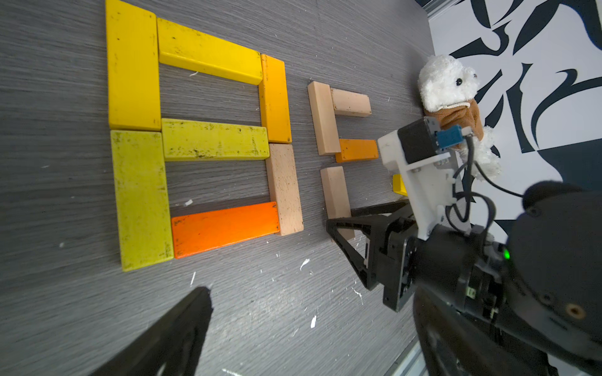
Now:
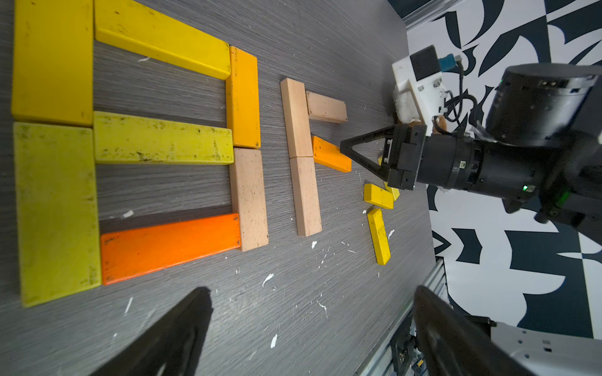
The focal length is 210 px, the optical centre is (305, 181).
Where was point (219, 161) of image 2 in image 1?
[257, 155]
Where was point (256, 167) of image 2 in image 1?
[289, 160]
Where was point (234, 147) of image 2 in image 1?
[269, 142]
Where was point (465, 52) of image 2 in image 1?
[495, 31]
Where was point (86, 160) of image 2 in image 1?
[158, 157]
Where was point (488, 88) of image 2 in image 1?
[525, 66]
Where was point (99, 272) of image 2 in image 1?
[172, 247]
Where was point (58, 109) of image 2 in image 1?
[138, 118]
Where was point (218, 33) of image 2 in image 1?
[250, 44]
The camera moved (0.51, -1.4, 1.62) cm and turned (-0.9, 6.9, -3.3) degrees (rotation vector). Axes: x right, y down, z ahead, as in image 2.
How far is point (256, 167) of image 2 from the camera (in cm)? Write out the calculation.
Same point in image 1: (289, 160)
Lens distortion: small
Corrected for the turn = (289, 160) rotated by (0.9, -6.9, 3.3) degrees = (265, 155)
Disparity in y = 155 - 167 = -12 px
Pixels from centre = 155 - 181 = -26 px
Depth = (focal length * move down - pixels from centre * move ahead) / disparity = (210 * (-1.4) - (-26) * 1.62) / (-12) = (-294 - (-42.12)) / (-12) = -251.88 / (-12) = 21.0 cm
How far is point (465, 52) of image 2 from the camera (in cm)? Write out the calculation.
Same point in image 1: (495, 31)
Lens distortion: small, but non-square pixels can throw off triangulation
Depth ~ 62.4 cm
